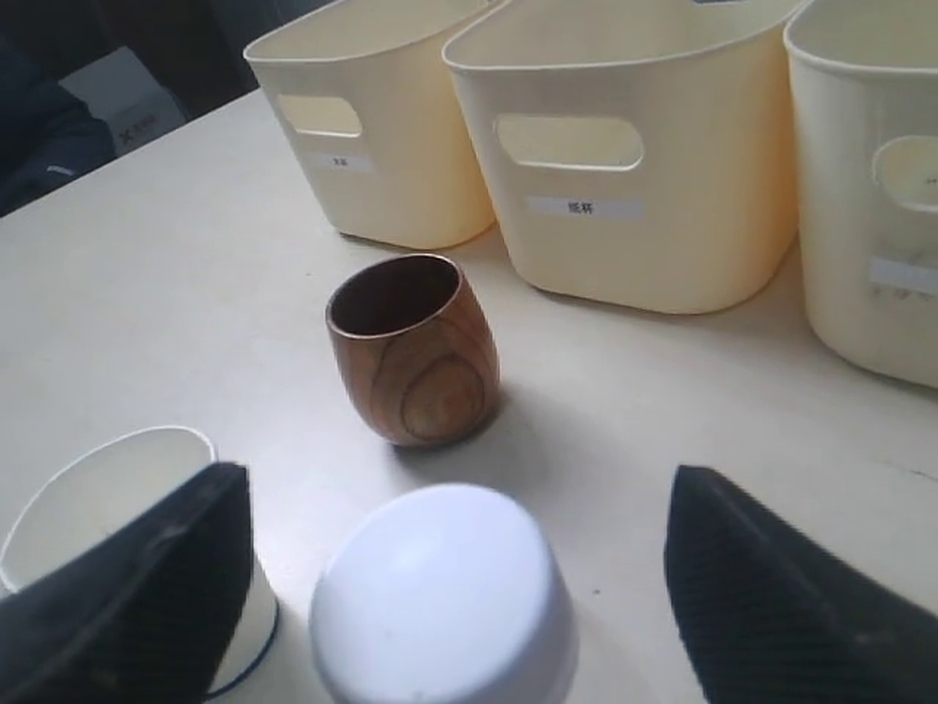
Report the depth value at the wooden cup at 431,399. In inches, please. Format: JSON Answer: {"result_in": 12.5}
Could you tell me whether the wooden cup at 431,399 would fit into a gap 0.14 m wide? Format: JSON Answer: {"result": true}
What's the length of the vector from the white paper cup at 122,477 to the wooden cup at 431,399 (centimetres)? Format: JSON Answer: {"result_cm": 12.6}
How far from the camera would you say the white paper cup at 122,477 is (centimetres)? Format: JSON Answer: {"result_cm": 28.4}
